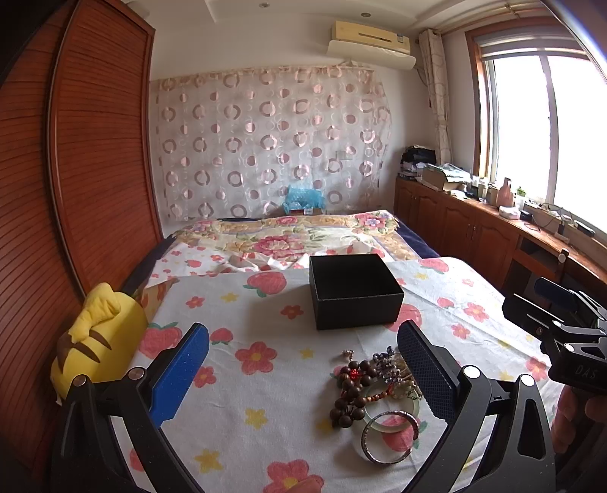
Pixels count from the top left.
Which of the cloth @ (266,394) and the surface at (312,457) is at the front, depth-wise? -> The surface at (312,457)
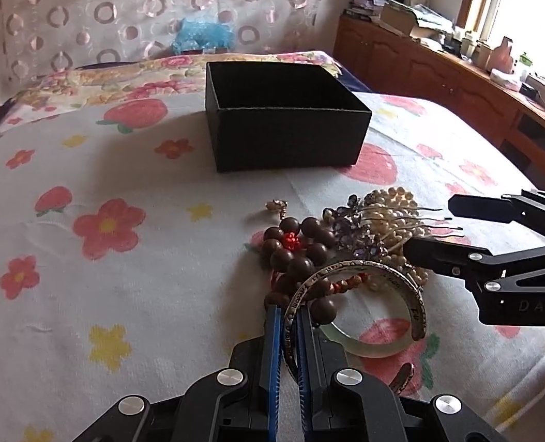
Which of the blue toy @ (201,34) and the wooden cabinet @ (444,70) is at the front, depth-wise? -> The wooden cabinet
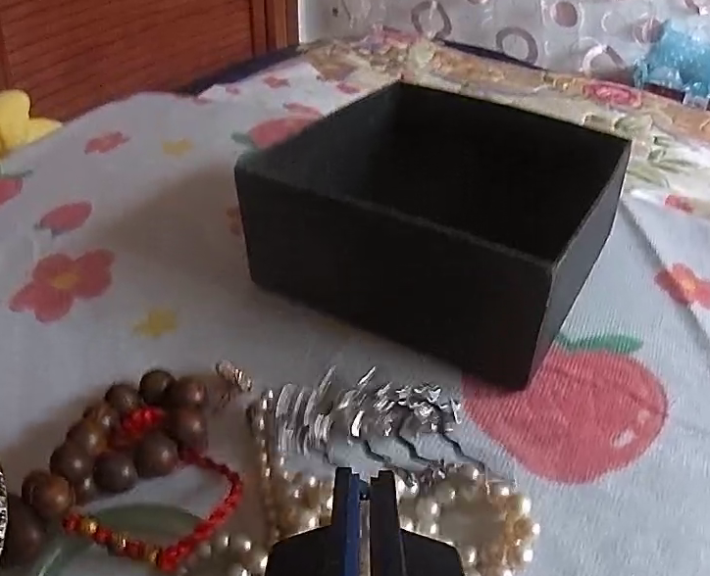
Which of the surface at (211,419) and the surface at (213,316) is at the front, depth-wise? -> The surface at (211,419)
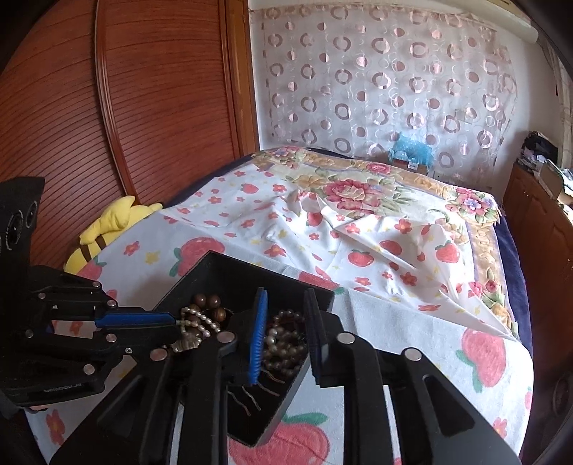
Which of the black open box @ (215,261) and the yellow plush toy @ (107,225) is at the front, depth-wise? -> The black open box
